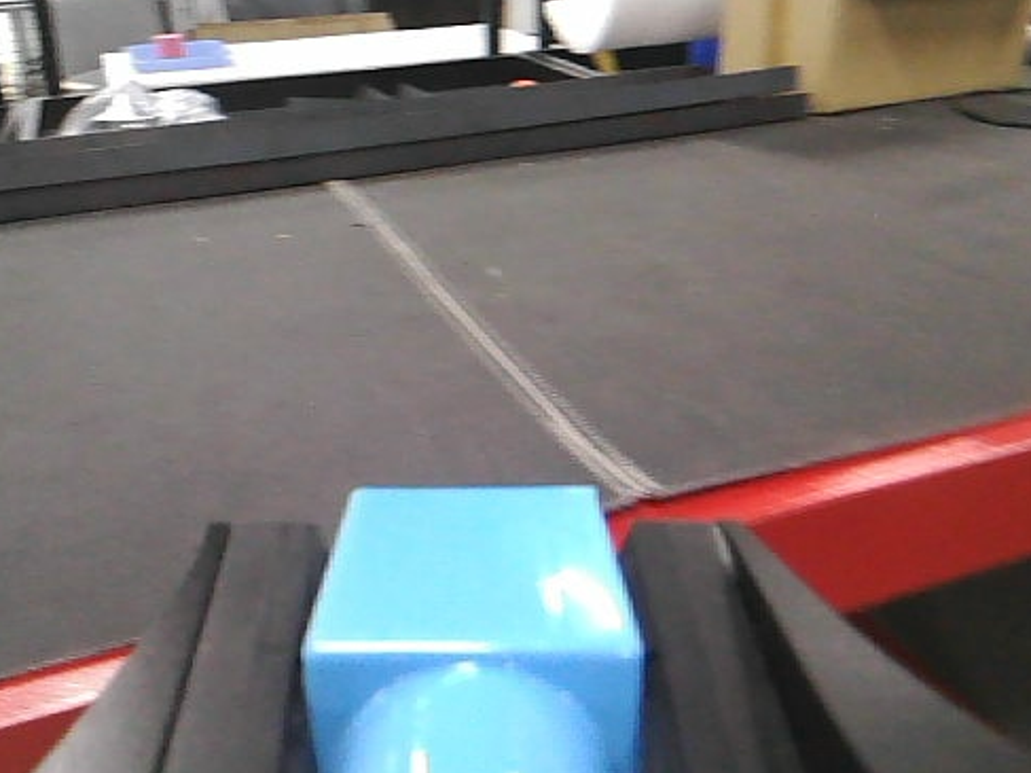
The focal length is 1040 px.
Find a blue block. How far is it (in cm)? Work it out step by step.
Pixel: (475, 644)
Edges: (303, 672), (640, 672)
Size in pixels = 640 - 303 = 337 px
Actual size ~ 2.8 cm
Depth = focal length * actual size / size in pixels = 1040 * 2.8 / 337 = 8.6 cm
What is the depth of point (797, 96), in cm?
155.9
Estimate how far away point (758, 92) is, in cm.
155.1
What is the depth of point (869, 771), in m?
0.070
